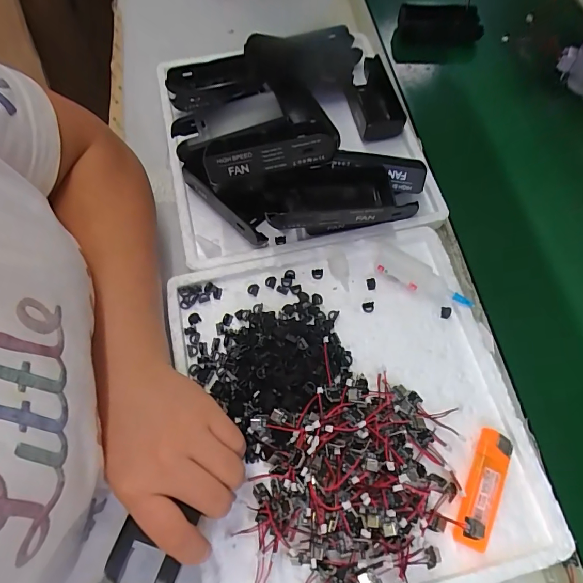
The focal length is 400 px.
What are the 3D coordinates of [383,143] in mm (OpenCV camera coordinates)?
(101, -162, 440)

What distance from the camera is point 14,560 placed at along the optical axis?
0.638 ft

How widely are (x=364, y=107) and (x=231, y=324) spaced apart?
0.906 feet

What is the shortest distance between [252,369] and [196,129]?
224mm

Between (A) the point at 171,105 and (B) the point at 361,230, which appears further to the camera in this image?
(A) the point at 171,105

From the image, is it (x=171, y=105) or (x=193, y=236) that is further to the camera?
(x=171, y=105)

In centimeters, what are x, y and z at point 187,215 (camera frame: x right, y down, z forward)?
(-10.0, -7.4, 38.8)

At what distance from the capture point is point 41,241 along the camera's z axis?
242 mm

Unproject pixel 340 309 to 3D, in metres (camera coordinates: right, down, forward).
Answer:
(0.043, 0.016, 0.353)

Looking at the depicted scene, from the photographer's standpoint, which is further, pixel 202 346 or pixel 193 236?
pixel 193 236

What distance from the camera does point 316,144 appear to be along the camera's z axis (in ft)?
1.051

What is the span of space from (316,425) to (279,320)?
93 mm

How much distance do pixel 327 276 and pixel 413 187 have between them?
0.117m

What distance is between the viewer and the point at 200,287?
1.172 ft

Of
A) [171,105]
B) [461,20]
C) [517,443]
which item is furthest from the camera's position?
[461,20]

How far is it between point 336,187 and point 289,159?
55mm

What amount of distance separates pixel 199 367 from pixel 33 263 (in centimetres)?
14.7

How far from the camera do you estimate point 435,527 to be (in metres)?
0.289

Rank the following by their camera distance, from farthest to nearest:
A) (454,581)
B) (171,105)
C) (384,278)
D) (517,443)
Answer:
(171,105)
(384,278)
(517,443)
(454,581)

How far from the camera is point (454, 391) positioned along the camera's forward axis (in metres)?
0.327

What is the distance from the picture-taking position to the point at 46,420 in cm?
21.0

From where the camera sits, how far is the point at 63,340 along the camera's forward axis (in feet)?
0.755

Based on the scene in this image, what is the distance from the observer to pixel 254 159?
320mm
